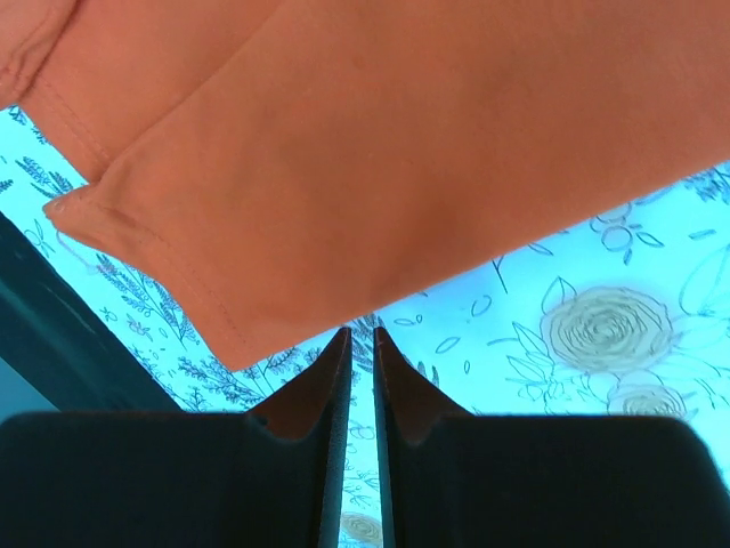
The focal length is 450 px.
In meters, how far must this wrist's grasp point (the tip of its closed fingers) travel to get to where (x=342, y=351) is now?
0.019

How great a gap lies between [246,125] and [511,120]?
0.261 feet

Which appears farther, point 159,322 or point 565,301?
point 159,322

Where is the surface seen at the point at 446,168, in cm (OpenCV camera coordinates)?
(2.4, -3.3, 13.4)

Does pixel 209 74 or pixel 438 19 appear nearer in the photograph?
pixel 438 19

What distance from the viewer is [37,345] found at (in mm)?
275

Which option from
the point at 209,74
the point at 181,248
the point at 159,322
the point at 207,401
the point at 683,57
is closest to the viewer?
the point at 683,57

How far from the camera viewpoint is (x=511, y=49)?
0.369 ft

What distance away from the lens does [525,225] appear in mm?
138

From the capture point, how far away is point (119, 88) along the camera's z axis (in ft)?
0.498

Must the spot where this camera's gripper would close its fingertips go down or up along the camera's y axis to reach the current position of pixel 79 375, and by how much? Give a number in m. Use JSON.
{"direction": "down", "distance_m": 0.042}

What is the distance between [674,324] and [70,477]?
0.552 ft

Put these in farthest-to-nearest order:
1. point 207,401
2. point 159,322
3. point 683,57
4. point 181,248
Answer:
point 207,401 → point 159,322 → point 181,248 → point 683,57

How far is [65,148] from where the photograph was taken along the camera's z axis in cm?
17.1

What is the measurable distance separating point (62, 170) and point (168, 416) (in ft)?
0.634

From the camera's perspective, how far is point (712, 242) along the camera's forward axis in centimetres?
12.8

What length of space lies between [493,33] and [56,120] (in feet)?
0.515

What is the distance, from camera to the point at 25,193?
19.8cm

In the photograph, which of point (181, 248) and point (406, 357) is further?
point (181, 248)

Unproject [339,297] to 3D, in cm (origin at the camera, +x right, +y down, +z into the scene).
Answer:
(-1.0, 0.7, 17.1)

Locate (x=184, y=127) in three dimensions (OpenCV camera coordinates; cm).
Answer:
(-5.9, -5.0, 14.6)

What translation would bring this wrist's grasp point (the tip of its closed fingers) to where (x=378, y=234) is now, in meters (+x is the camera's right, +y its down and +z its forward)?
(0.006, -0.034, 0.002)

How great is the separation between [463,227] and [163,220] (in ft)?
0.359

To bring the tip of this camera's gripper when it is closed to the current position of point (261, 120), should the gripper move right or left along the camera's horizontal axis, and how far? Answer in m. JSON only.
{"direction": "left", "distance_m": 0.031}

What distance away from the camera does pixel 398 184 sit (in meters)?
0.140

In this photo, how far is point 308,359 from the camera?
0.367 ft
